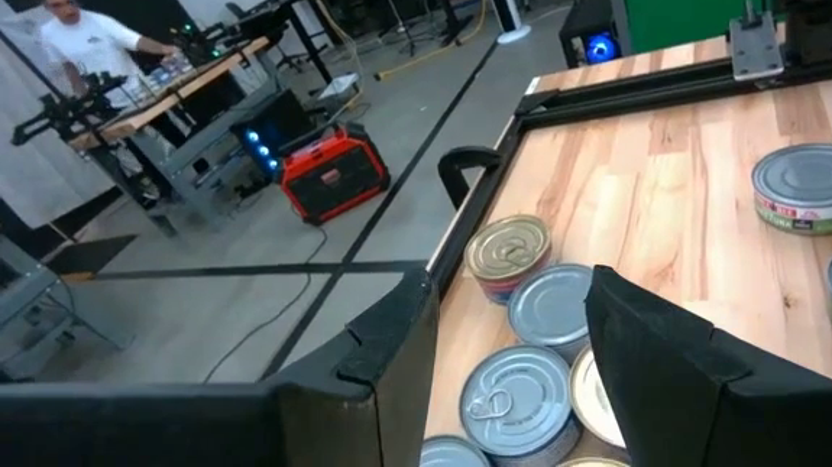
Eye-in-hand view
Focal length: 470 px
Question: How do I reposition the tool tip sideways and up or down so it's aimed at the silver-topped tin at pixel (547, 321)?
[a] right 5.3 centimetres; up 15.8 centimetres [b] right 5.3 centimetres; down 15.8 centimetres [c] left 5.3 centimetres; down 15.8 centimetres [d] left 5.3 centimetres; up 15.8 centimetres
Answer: [b] right 5.3 centimetres; down 15.8 centimetres

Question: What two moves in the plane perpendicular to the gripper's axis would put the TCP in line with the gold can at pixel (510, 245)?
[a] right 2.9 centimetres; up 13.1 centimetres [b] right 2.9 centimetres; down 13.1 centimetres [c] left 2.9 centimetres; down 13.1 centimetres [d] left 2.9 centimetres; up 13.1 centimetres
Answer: [b] right 2.9 centimetres; down 13.1 centimetres

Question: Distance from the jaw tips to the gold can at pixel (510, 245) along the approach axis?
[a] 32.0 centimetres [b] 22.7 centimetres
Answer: [a] 32.0 centimetres

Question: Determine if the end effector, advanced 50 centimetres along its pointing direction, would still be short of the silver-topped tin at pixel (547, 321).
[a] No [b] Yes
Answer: [a] No

